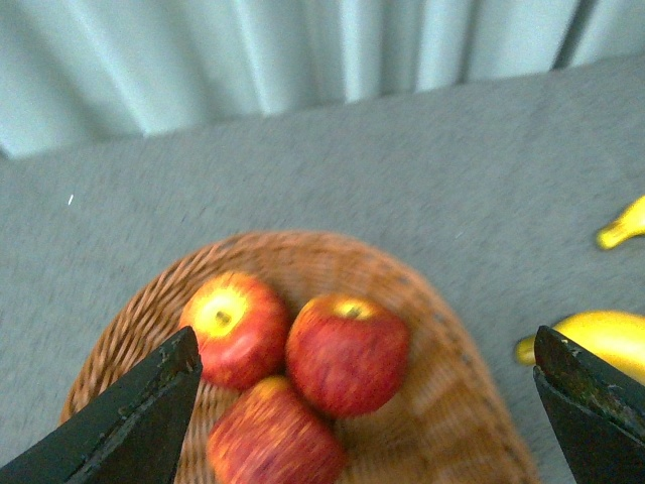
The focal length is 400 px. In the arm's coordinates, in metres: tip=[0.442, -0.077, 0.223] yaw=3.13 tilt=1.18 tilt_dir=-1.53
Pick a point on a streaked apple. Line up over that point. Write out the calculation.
Streaked apple: at (269, 439)
Where the gripper would land: (368, 458)
Error right in the picture ≈ -0.048 m
Error up in the picture ≈ -0.003 m
Picture right, in the arm's axes = (cos(yaw), sin(yaw)) = (cos(3.13), sin(3.13)) = (-1.000, 0.012)
Picture up, in the arm's axes = (-sin(yaw), cos(yaw)) = (-0.012, -1.000)
Move = error right × picture right + error up × picture up = -0.048 × (-1.000, 0.012) + (-0.003) × (-0.012, -1.000) = (0.048, 0.002) m
Target = tip + move = (0.442, -0.077) + (0.048, 0.002) = (0.490, -0.075) m
Distance to move = √(0.048² + 0.002²) = 0.048 m
Lined up already (within 0.02 m)? 0.048 ≥ 0.02, so no
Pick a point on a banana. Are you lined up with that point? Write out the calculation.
Banana: at (612, 335)
Where the gripper would land: (368, 458)
Error right in the picture ≈ 0.160 m
Error up in the picture ≈ 0.066 m
Picture right, in the arm's axes = (cos(yaw), sin(yaw)) = (cos(3.13), sin(3.13)) = (-1.000, 0.012)
Picture up, in the arm's axes = (-sin(yaw), cos(yaw)) = (-0.012, -1.000)
Move = error right × picture right + error up × picture up = 0.160 × (-1.000, 0.012) + 0.066 × (-0.012, -1.000) = (-0.161, -0.064) m
Target = tip + move = (0.442, -0.077) + (-0.161, -0.064) = (0.281, -0.141) m
Distance to move = √((-0.161)² + (-0.064)²) = 0.173 m
Lined up (within 0.02 m)? 0.173 ≥ 0.02, so no
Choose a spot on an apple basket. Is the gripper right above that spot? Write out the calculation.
Apple basket: at (444, 431)
Where the gripper would land: (368, 458)
Error right in the picture ≈ 0.044 m
Error up in the picture ≈ 0.010 m
Picture right, in the arm's axes = (cos(yaw), sin(yaw)) = (cos(3.13), sin(3.13)) = (-1.000, 0.012)
Picture up, in the arm's axes = (-sin(yaw), cos(yaw)) = (-0.012, -1.000)
Move = error right × picture right + error up × picture up = 0.044 × (-1.000, 0.012) + 0.010 × (-0.012, -1.000) = (-0.044, -0.009) m
Target = tip + move = (0.442, -0.077) + (-0.044, -0.009) = (0.398, -0.086) m
Distance to move = √((-0.044)² + (-0.009)²) = 0.045 m
Lined up (within 0.02 m)? 0.045 ≥ 0.02, so no
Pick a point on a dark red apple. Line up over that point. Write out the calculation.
Dark red apple: at (348, 345)
Where the gripper would land: (368, 458)
Error right in the picture ≈ -0.007 m
Error up in the picture ≈ 0.039 m
Picture right, in the arm's axes = (cos(yaw), sin(yaw)) = (cos(3.13), sin(3.13)) = (-1.000, 0.012)
Picture up, in the arm's axes = (-sin(yaw), cos(yaw)) = (-0.012, -1.000)
Move = error right × picture right + error up × picture up = -0.007 × (-1.000, 0.012) + 0.039 × (-0.012, -1.000) = (0.007, -0.039) m
Target = tip + move = (0.442, -0.077) + (0.007, -0.039) = (0.449, -0.116) m
Distance to move = √(0.007² + (-0.039)²) = 0.040 m
Lined up already (within 0.02 m)? 0.040 ≥ 0.02, so no
